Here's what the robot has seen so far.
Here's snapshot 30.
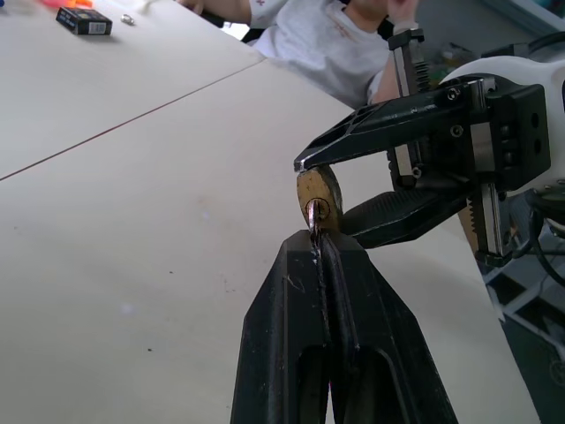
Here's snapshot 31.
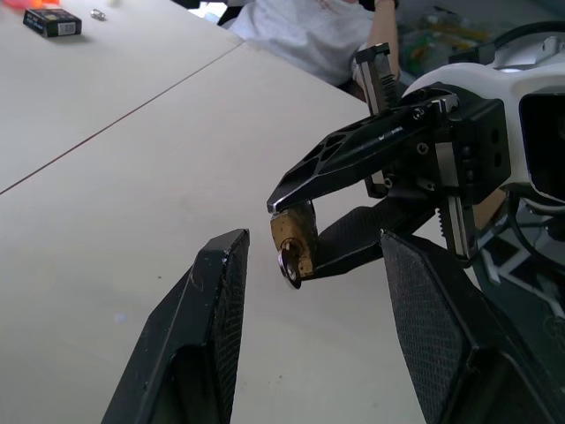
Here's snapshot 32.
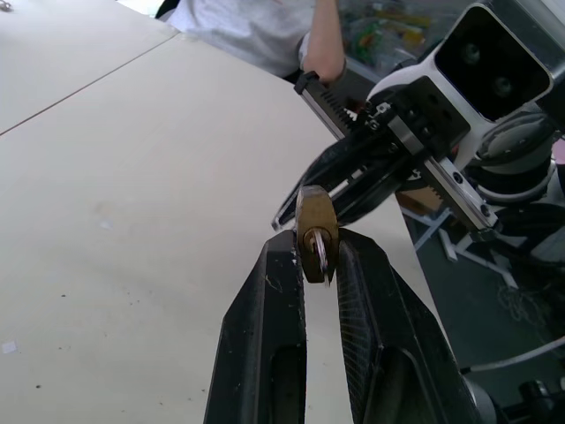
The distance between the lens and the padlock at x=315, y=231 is 3.7 in.
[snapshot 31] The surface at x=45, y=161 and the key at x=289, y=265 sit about 8.1 in from each other.
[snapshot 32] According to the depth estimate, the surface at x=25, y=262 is 7.6 in from the camera.
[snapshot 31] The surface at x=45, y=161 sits 9.2 in from the camera.
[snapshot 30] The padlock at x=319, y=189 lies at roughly 4.1 in from the camera.
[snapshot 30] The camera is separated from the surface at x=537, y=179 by 5.6 in.
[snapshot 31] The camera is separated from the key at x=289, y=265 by 4.8 in.
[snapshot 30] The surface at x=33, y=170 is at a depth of 8.1 in.
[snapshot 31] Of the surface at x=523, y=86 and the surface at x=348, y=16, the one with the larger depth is the surface at x=348, y=16.
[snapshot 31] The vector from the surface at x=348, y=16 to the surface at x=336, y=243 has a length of 37.0 in.
